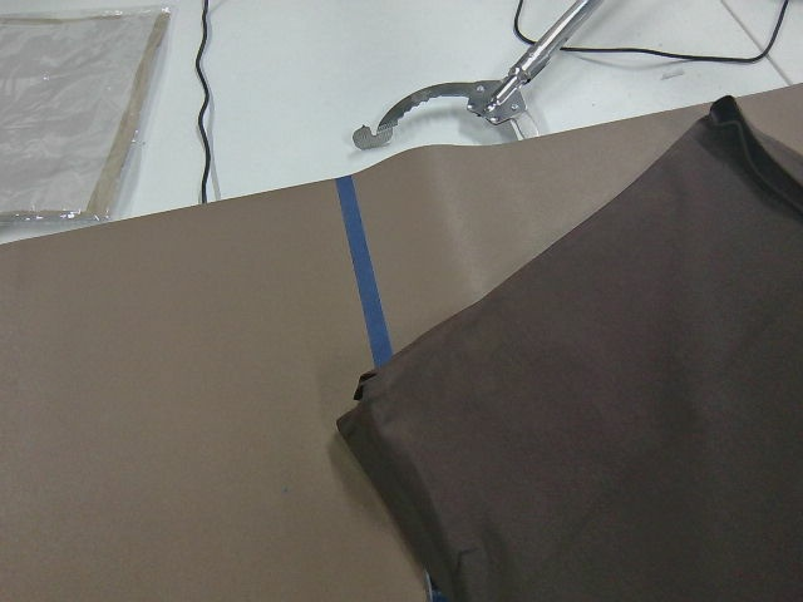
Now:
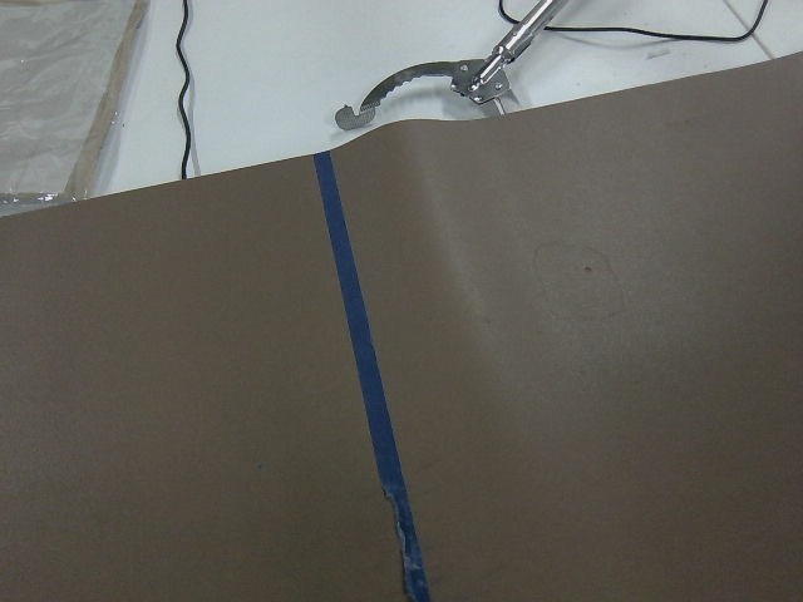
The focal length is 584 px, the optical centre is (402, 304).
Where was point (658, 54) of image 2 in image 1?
[672, 75]
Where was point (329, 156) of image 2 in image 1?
[351, 180]
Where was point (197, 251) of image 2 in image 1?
[221, 275]
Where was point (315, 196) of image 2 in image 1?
[337, 220]
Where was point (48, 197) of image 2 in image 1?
[70, 215]
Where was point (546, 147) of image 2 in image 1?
[565, 173]
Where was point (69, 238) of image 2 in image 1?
[95, 261]
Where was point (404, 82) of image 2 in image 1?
[421, 102]
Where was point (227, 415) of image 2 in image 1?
[252, 440]
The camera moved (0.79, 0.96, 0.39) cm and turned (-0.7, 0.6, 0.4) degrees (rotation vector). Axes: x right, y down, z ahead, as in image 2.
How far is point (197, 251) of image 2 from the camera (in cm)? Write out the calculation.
Same point in image 1: (221, 275)
Lens distortion: small
Corrected for the turn = (221, 275) rotated by (0.7, -0.6, -0.4) degrees = (214, 269)
Parallax in y = 269 − 251 = 18 px
Pixels from centre = 269 − 304 = -35 px
Depth = (focal length × move down − pixels from centre × move ahead) ÷ parallax = (584 × 0.96 − (-35) × 0.39) ÷ 18 = (560.64 − (-13.65)) ÷ 18 = 574.29 ÷ 18 = 31.9 cm
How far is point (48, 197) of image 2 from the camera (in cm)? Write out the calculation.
Same point in image 1: (70, 215)
Lens distortion: small
Corrected for the turn = (70, 215) rotated by (0.7, -0.6, -0.4) degrees = (61, 209)
Parallax in x = 61 − 48 = 13 px
Pixels from centre = 61 − 402 = -341 px
Depth = (focal length × move right − pixels from centre × move ahead) ÷ parallax = (584 × 0.79 − (-341) × 0.39) ÷ 13 = (461.36 − (-132.99)) ÷ 13 = 594.35 ÷ 13 = 45.7 cm
